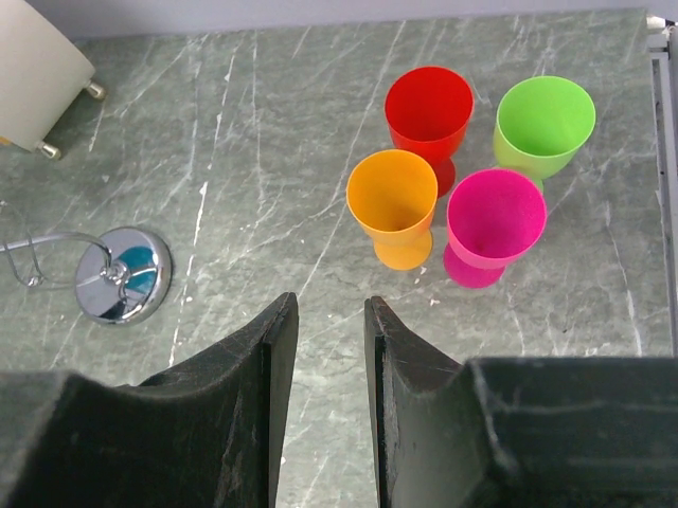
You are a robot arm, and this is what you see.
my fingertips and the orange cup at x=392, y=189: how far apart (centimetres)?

30.7cm

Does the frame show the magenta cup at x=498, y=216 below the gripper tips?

No

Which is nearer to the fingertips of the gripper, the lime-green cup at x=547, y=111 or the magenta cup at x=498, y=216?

The magenta cup

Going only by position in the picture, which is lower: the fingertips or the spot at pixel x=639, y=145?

The fingertips

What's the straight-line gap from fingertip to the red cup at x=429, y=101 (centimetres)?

35.2cm

